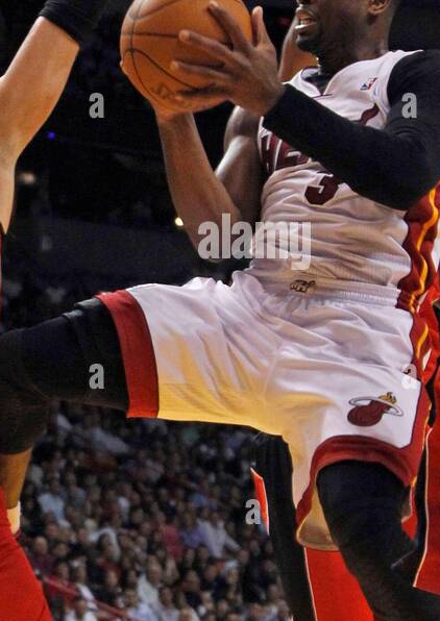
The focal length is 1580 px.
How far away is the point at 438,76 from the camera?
4351mm

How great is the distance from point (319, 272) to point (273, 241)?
0.17 m

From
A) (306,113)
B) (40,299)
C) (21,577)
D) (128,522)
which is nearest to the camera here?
(306,113)

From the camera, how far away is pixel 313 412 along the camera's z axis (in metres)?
4.33

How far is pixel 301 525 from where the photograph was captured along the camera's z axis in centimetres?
455

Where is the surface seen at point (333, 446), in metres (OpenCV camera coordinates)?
(0.30, 0.37, 4.24)

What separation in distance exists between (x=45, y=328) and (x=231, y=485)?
1521 centimetres

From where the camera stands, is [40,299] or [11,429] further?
[40,299]

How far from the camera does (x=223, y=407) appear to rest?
446 centimetres

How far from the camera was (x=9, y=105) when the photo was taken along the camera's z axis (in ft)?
16.3

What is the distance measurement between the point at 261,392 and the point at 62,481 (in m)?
12.8

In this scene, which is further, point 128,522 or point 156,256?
point 156,256

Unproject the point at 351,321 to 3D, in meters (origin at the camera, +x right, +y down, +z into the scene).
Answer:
(0.37, 0.03, 4.47)

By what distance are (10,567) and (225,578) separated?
40.6 feet

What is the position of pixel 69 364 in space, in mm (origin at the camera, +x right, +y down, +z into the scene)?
(-405, 144, 4258)

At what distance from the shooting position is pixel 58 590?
1430cm

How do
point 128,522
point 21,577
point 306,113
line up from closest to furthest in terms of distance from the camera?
1. point 306,113
2. point 21,577
3. point 128,522

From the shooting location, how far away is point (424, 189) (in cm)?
389

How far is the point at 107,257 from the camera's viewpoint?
23.5 m

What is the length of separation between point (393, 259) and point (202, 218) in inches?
22.9

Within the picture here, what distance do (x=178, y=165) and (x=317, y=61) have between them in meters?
0.92

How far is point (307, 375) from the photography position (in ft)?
14.2

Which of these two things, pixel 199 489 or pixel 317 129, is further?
pixel 199 489
